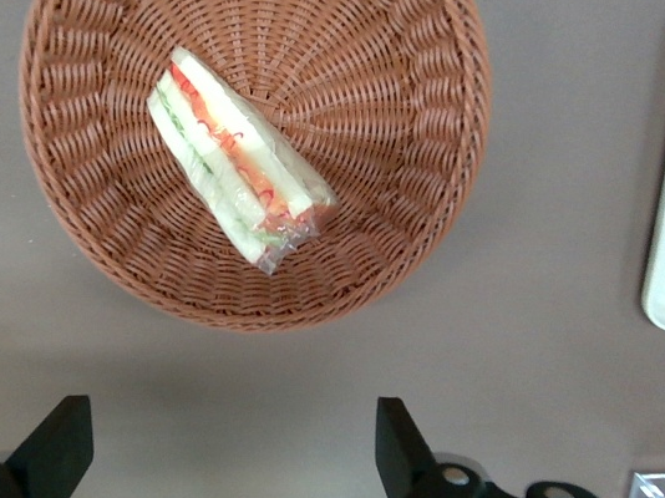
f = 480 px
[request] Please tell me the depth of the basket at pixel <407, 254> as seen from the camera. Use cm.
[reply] ~32.7 cm
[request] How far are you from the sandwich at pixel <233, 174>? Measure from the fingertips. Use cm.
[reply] ~13.7 cm
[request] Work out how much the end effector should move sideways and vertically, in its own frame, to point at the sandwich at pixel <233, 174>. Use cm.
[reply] 0.9 cm left, then 7.5 cm up
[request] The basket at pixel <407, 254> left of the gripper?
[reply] No
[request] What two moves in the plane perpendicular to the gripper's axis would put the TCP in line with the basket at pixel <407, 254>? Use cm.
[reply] 10.4 cm right, then 2.1 cm up
